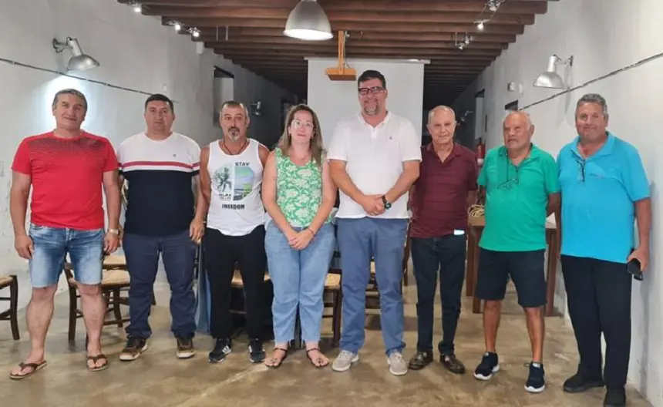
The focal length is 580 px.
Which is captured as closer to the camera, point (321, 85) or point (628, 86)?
point (628, 86)

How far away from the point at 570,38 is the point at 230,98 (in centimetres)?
664

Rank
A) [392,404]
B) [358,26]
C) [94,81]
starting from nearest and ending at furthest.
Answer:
[392,404]
[94,81]
[358,26]

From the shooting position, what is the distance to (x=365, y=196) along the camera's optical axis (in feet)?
10.3

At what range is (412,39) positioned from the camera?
7.52 m

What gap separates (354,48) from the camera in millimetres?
8148

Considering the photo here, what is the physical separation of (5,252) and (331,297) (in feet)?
8.21

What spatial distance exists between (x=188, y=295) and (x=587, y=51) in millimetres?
3368

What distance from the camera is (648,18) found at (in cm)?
313

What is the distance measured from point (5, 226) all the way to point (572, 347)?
4.20m

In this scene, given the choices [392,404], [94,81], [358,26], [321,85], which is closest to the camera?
[392,404]

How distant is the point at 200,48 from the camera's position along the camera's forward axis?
27.6 feet

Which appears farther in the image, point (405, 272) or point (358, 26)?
point (358, 26)

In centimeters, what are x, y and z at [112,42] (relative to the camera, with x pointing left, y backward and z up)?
(222, -590, 163)

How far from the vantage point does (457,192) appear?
321 centimetres

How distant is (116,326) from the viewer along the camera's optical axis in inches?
165

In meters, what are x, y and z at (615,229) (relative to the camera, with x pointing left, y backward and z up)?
(-1.39, -2.85, -0.13)

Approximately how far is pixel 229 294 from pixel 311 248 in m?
0.60

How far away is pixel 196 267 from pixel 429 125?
2.35 metres

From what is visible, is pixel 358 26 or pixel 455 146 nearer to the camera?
pixel 455 146

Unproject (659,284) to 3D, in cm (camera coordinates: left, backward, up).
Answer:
(-164, -291, -40)

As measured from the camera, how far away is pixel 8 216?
4.50 metres

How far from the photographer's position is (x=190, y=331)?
354 cm
